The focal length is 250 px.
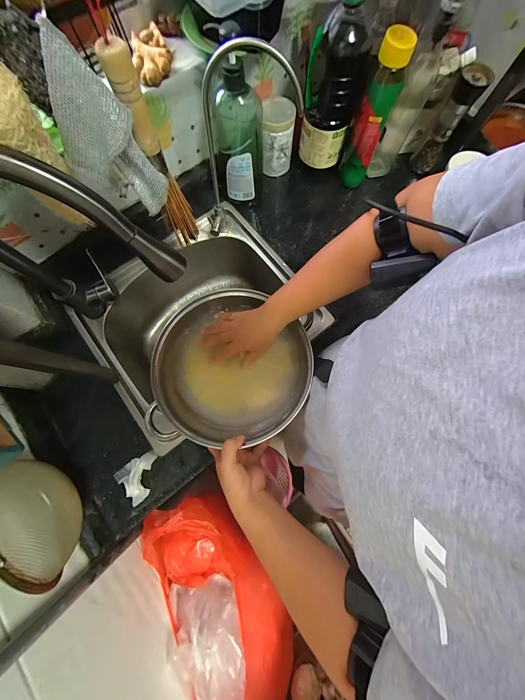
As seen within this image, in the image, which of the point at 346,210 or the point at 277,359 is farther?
the point at 346,210

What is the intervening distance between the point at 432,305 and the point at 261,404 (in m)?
0.327

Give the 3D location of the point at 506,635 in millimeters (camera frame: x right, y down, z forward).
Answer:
(111, 130, 112)

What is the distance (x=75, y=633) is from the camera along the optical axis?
1.048 feet

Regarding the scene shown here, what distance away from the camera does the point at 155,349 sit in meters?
0.427

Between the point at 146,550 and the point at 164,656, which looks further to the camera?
the point at 146,550

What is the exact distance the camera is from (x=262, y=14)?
1.205ft

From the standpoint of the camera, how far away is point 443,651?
132mm

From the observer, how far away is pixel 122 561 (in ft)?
1.435

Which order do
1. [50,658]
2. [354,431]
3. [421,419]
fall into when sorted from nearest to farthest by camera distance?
[421,419] < [354,431] < [50,658]

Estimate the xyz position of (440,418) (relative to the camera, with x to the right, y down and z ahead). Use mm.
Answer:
(121, 46, 166)

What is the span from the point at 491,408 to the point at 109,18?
55.1 cm

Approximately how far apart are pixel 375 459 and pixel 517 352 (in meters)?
0.111

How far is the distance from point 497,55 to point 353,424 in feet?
2.907

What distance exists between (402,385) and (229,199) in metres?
0.614

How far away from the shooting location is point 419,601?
151mm

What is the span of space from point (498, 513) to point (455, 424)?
0.050m

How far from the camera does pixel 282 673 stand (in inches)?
15.96

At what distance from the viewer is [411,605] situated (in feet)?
0.500

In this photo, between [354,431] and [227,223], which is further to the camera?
[227,223]

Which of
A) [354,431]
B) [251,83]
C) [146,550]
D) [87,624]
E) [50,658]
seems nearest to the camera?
[354,431]

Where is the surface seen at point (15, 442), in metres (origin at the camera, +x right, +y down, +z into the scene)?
(-0.208, 0.078, 0.207)

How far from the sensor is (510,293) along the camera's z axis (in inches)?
6.02
